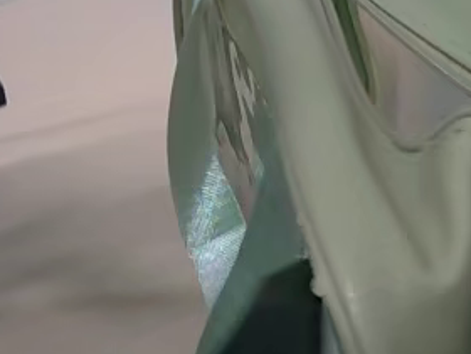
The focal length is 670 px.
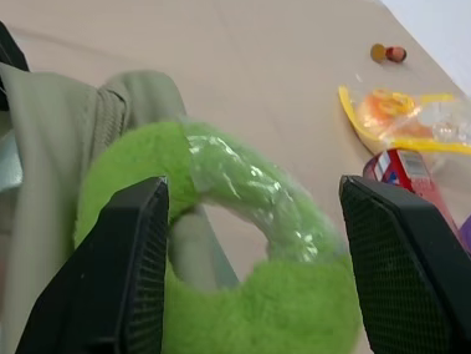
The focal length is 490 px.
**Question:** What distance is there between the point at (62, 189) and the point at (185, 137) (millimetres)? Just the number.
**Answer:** 36

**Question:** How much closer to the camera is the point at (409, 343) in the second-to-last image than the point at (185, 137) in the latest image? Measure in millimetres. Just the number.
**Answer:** 46

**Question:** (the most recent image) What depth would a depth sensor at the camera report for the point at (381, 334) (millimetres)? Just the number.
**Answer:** 87

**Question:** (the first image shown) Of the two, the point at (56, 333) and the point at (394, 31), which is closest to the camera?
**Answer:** point at (394, 31)

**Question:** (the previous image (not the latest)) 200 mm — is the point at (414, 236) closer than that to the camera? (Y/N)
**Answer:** Y

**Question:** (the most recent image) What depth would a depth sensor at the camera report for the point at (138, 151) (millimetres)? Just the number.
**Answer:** 122

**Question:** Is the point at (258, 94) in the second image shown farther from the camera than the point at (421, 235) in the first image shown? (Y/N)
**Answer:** Y

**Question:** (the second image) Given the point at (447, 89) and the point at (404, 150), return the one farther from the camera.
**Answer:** point at (447, 89)

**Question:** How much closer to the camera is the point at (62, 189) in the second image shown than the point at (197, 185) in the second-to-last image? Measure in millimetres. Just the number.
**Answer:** 86

